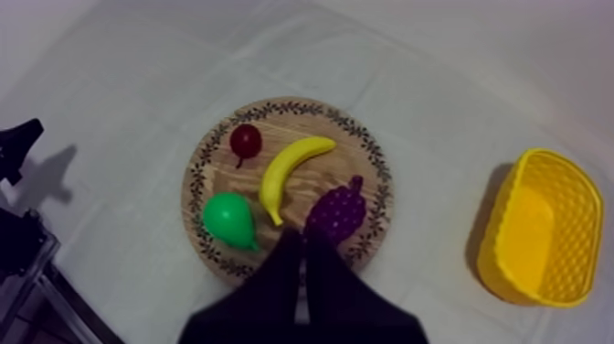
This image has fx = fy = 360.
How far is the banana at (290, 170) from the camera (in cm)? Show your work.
True size ≈ 12.6 cm
Endpoints: (265, 209), (314, 136)
Size in the image = sqrt((314 - 265)^2 + (209 - 136)^2) = 88 px
Distance = focal length * true size / size in the image = 360 * 12.6 / 88 = 51.5 cm
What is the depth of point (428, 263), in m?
0.479
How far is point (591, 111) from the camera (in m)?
0.494
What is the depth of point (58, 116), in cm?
55.1
